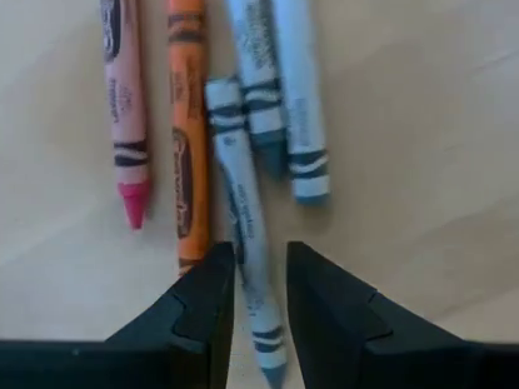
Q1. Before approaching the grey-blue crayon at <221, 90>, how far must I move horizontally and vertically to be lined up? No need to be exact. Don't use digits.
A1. Left: zero inches / up: two inches.

